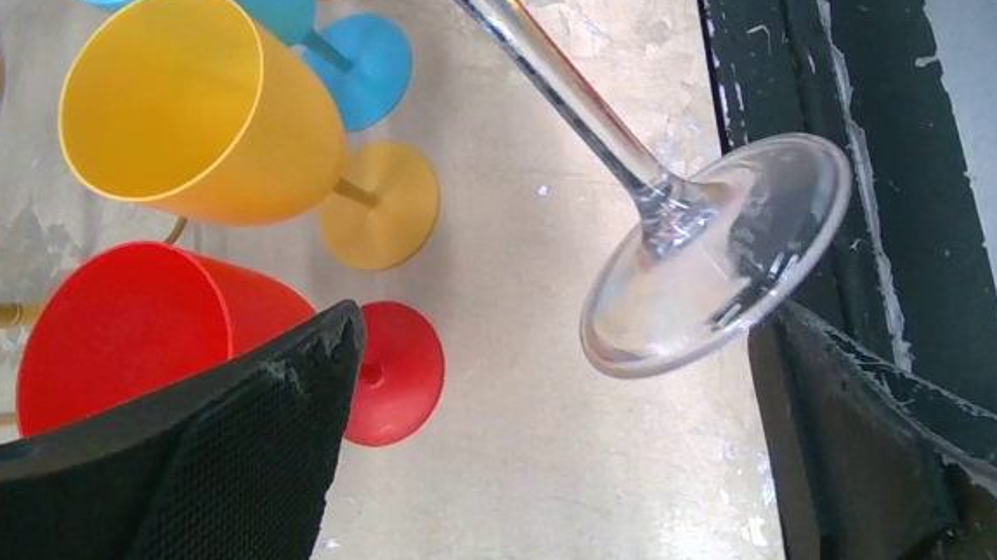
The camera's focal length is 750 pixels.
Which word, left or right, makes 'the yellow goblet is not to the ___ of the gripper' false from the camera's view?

left

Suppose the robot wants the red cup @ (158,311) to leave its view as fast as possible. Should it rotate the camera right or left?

right

